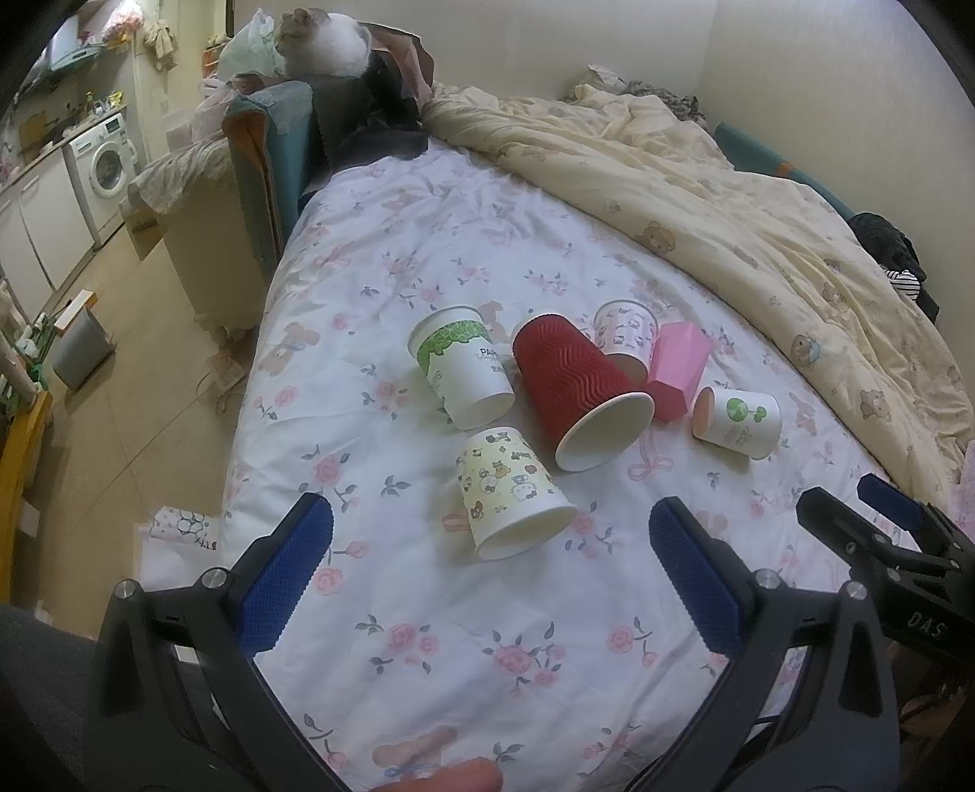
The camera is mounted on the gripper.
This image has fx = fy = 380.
(1) Under the convention that brightness falls off with distance from the lens in a depth image, which object shows up more dimly, the cartoon cup seen at (516, 507) or the pink-print cup seen at (624, 325)?
Solution: the pink-print cup
(2) Suppose the image is cut down the middle and the two halves trade places. Would the pink box-shaped cup seen at (682, 350) then sit in the right-hand half?
Solution: no
(3) Is it correct to say that the cartoon cup seen at (516, 507) sits nearer to the camera than the pink box-shaped cup seen at (682, 350)?
Solution: yes
(4) For a loop over y counting down from height-1 in top-left-origin pixel coordinates, which is reached first, the cartoon cup seen at (516, 507) or the pink box-shaped cup seen at (682, 350)?
Solution: the cartoon cup
